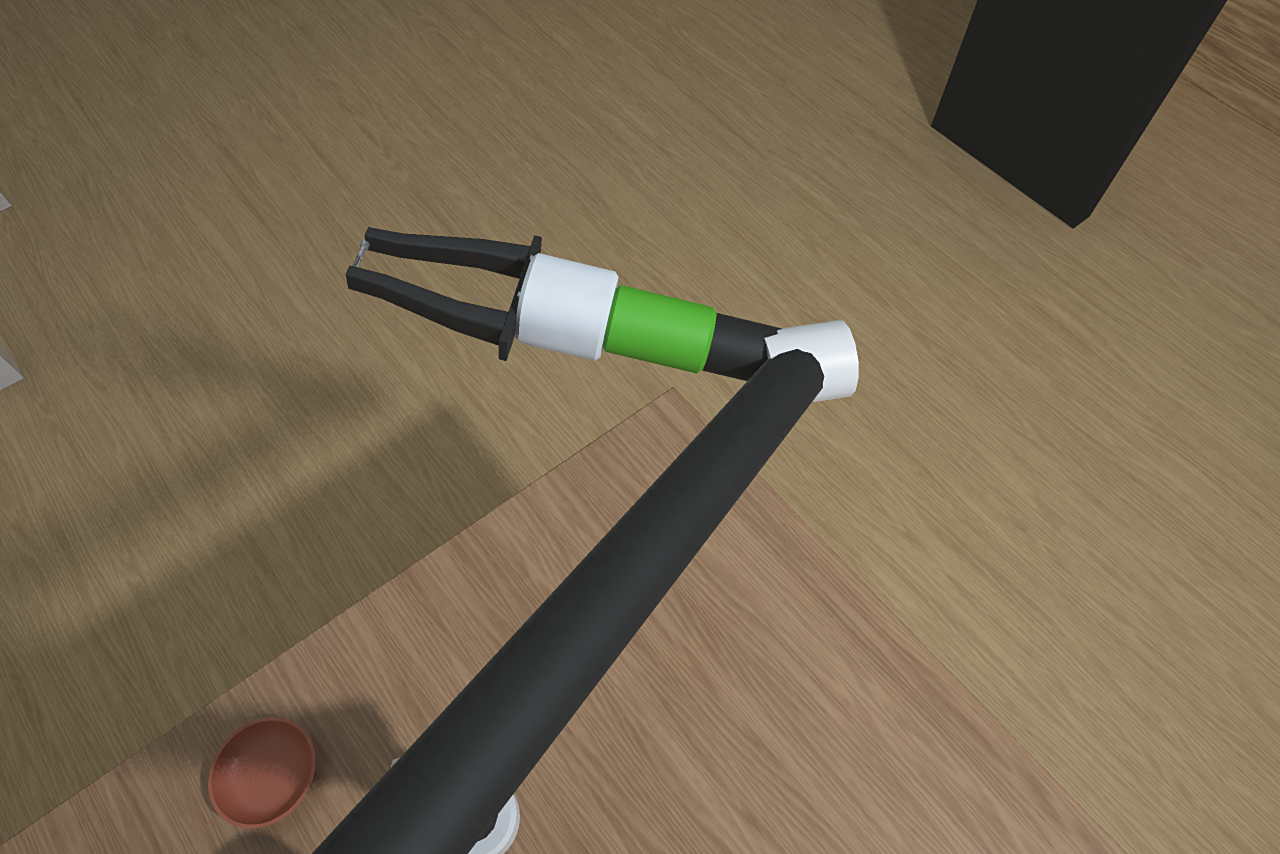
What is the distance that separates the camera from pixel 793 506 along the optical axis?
174.3 centimetres

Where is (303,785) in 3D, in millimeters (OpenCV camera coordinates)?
(-297, 317, 773)

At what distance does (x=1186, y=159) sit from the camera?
224.7 centimetres

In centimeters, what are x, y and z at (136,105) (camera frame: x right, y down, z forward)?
(-133.3, -85.1, 231.5)

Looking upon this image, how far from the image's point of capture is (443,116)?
2.304m

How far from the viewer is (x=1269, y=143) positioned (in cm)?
227.9

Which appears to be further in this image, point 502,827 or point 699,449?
point 502,827

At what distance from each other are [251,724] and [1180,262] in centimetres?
217.8

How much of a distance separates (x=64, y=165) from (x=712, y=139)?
5.384 feet

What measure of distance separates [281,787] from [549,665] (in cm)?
55.0

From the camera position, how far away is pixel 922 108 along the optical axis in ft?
7.663

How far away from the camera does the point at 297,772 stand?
0.784 metres

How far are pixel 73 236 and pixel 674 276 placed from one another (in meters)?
1.435

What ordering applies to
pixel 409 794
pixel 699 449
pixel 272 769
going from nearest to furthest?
pixel 409 794 → pixel 699 449 → pixel 272 769

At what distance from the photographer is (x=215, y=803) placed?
2.479 ft

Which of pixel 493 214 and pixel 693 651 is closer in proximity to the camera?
pixel 693 651

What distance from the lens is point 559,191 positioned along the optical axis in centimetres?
217.1
